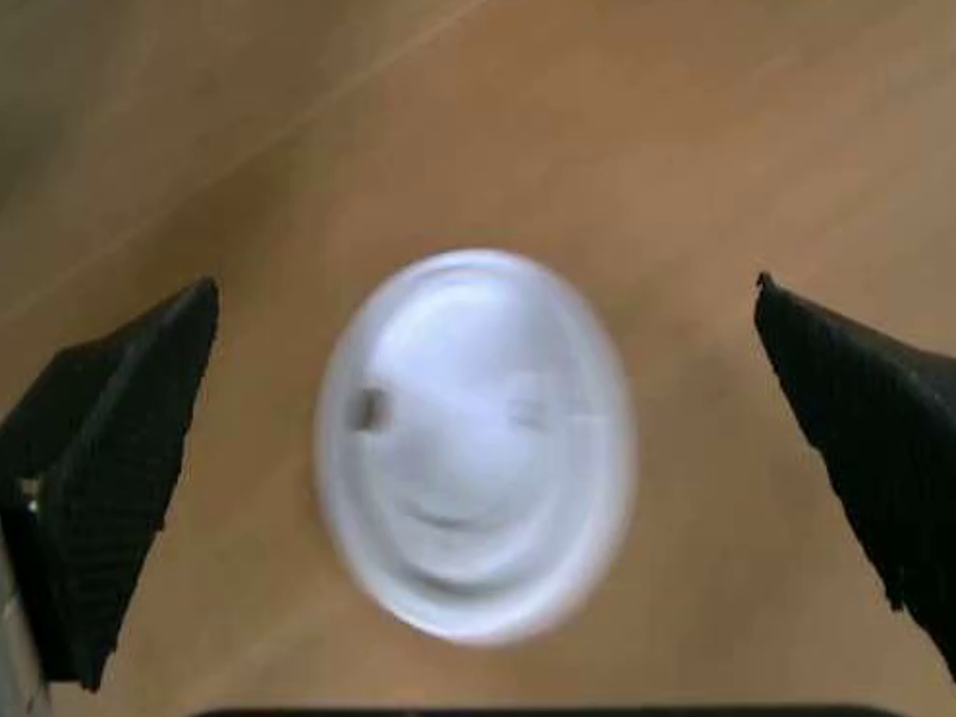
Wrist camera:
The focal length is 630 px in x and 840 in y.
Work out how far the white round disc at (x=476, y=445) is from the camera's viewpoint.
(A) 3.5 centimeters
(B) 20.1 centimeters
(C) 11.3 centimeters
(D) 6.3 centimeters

B

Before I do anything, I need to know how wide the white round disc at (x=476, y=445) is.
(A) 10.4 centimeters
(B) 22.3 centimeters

A

